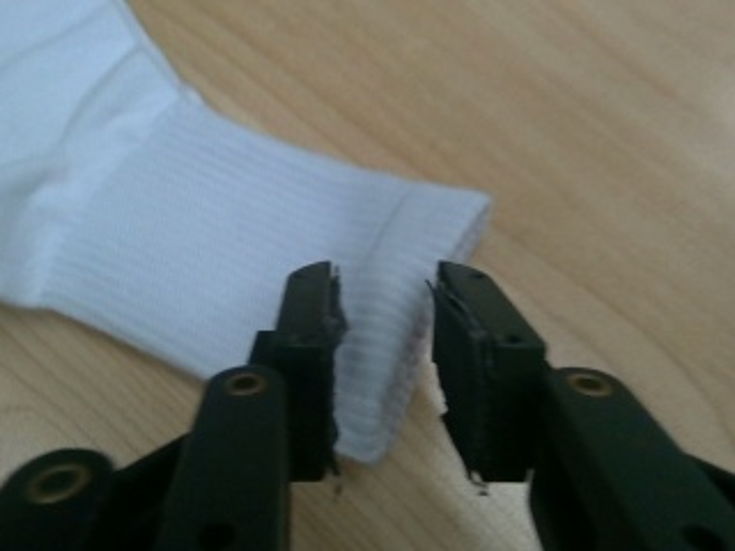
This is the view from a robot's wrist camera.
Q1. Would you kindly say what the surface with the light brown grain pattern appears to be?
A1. It appears to be a wooden or wood-look tabletop.

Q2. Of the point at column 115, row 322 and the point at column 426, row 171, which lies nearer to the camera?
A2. The point at column 115, row 322.

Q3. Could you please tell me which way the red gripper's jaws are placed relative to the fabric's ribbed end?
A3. The gripper is black, not red; its jaws are on either side of the ribbed end.

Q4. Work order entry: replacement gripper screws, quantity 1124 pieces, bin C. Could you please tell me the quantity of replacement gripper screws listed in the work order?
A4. 1124 pieces

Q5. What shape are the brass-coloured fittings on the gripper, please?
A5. They are round, like small rings.

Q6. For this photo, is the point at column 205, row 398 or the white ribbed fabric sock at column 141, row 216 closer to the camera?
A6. The point at column 205, row 398.

